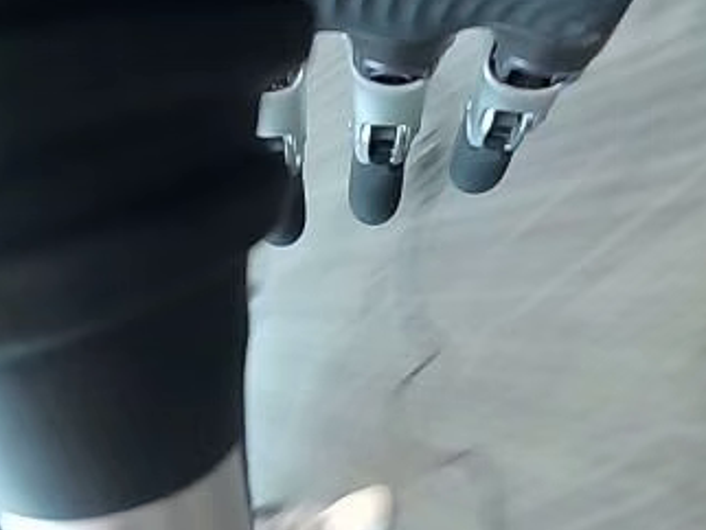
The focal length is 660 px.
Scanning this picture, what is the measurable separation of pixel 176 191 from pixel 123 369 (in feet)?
0.10

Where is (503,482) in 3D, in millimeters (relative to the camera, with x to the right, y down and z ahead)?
(262, 380, 1139)

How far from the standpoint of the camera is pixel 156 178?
3.52 inches

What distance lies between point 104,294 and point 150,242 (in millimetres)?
10

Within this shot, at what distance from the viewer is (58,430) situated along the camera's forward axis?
10.2 centimetres

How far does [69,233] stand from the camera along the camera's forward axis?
0.282 ft

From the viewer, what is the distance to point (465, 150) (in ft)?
0.67

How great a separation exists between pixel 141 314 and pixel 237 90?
3.5 cm

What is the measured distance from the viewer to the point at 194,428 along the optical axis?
0.383 feet

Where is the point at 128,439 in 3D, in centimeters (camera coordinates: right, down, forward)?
(-3.9, 3.0, 10.9)

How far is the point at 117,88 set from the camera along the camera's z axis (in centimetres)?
8.2

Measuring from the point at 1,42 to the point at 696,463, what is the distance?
3.118 feet

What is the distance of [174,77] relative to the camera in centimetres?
8.5

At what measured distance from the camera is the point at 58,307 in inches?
3.53

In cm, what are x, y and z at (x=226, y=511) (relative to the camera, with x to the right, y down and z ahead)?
(-2.7, 5.3, 13.5)

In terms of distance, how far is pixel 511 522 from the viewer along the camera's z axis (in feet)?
3.56
